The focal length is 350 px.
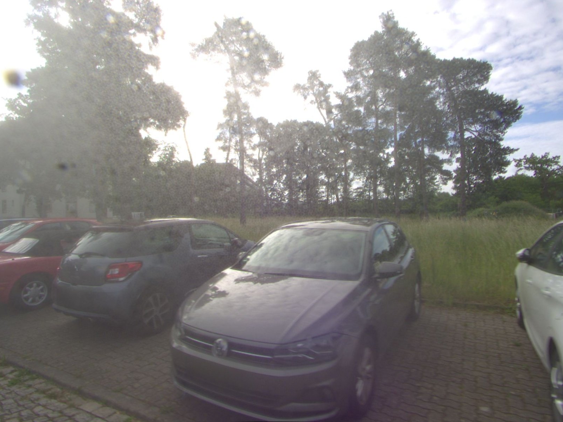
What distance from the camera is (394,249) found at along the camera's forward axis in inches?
165

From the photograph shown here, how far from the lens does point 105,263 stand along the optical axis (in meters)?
4.21

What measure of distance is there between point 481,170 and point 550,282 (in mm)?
42428

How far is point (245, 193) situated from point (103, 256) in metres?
24.4

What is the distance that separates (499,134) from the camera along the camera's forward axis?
41152mm

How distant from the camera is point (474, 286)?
5878 millimetres

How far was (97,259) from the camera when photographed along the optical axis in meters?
4.21

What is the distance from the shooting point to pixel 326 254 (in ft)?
14.4

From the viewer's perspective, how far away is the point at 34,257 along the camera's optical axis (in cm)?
568

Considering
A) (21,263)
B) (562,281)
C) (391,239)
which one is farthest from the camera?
(21,263)

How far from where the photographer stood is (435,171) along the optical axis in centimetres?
4870

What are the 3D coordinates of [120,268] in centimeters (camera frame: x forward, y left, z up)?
(420, 198, -69)

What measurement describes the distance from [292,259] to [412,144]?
5267cm

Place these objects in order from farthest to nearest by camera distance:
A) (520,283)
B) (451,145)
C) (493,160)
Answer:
(451,145) → (493,160) → (520,283)

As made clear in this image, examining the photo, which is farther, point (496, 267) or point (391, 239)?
point (496, 267)

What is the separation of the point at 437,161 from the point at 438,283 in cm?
4715

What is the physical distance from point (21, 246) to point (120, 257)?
12.1ft

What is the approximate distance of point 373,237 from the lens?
3.60 meters

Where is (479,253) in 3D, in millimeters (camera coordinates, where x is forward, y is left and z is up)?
(8965, -5084, -1041)

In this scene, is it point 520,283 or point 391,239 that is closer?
point 391,239

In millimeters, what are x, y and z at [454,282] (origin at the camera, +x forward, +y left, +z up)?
(6124, -3042, -1211)

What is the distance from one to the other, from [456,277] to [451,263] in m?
1.74

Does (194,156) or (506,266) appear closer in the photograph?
(506,266)
